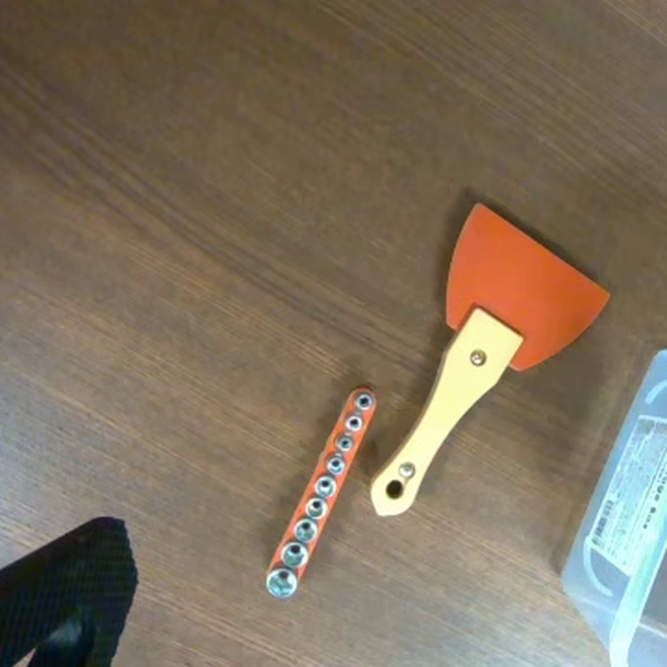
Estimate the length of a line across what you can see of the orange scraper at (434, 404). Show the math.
Actual span ≈ 17.4 cm
Opposite edges: (372, 493), (545, 248)
Apparent span = √((545 − 372)² + (493 − 248)²) = 300 px
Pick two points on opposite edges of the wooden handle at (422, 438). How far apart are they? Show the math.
Actual span ≈ 12.7 cm
Opposite edges: (376, 508), (500, 323)
Apparent span = √((500 − 376)² + (508 − 323)²) = 223 px
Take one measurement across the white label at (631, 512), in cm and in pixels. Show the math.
Actual span ≈ 8.0 cm
Opposite edges: (613, 564), (666, 419)
Apparent span = √((666 − 613)² + (564 − 419)²) = 154 px
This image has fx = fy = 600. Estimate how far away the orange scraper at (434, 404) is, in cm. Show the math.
Distance = focal length × actual span / apparent span = 600 × 17.4 / 300 = 34.8 cm
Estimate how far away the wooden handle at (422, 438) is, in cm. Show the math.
Distance = focal length × actual span / apparent span = 600 × 12.7 / 223 = 34.2 cm
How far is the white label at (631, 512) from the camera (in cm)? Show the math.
Distance = focal length × actual span / apparent span = 600 × 8.0 / 154 = 31.2 cm
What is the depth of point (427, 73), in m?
0.369
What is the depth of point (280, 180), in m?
0.352
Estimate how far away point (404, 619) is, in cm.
35.2
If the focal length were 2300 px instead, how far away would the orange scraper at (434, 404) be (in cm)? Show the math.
Distance = focal length × actual span / apparent span = 2300 × 17.4 / 300 = 133.4 cm
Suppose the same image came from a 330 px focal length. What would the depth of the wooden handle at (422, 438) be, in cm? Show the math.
Distance = focal length × actual span / apparent span = 330 × 12.7 / 223 = 18.8 cm
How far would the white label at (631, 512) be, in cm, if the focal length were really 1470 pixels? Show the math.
Distance = focal length × actual span / apparent span = 1470 × 8.0 / 154 = 76.4 cm
